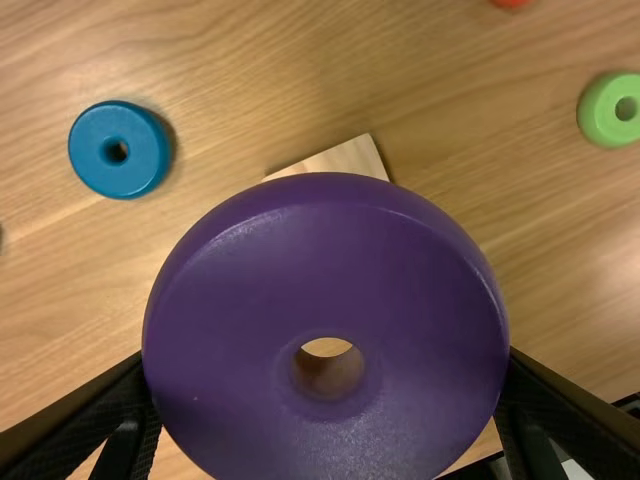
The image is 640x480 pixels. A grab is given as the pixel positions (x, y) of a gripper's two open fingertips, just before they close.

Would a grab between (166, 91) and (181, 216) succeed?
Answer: No

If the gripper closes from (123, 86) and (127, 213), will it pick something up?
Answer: Yes

